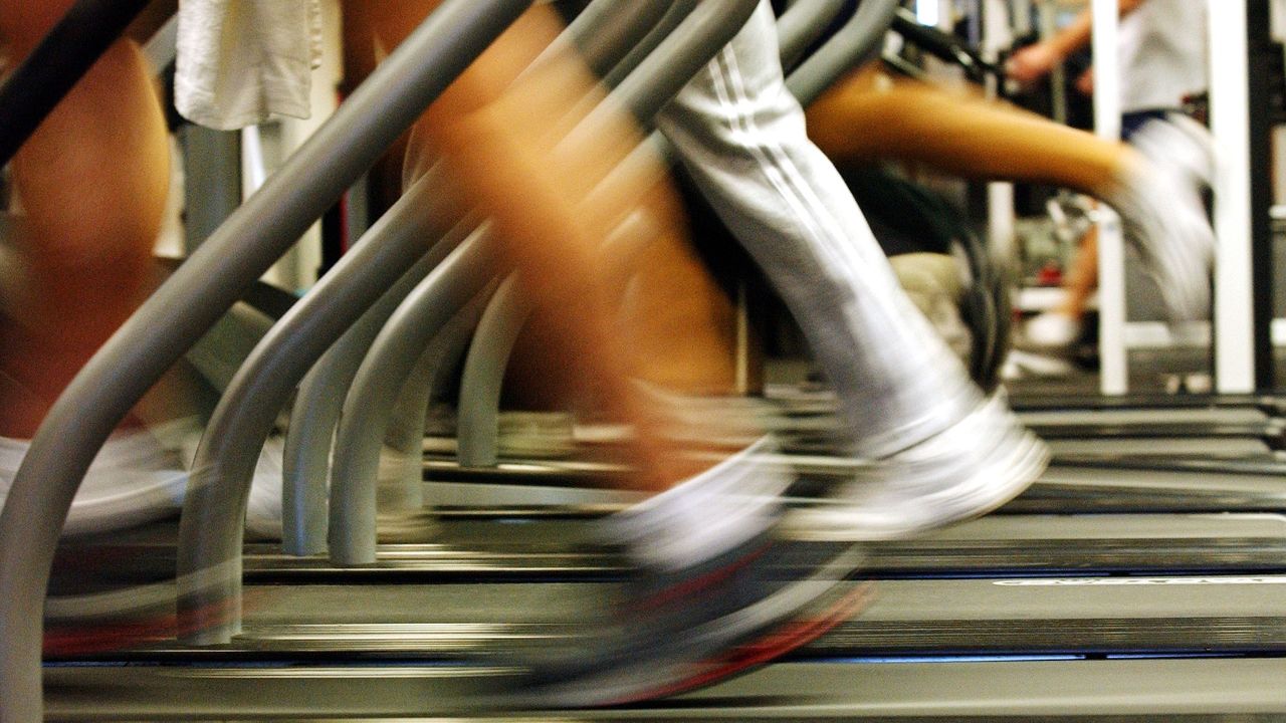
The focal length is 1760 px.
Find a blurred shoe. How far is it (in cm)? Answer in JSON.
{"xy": [705, 590], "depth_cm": 138.5}
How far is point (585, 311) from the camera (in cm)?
137.2
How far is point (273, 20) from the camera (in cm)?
160.3
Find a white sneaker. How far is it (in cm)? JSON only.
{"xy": [932, 481], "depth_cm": 166.7}
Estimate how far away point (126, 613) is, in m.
1.593
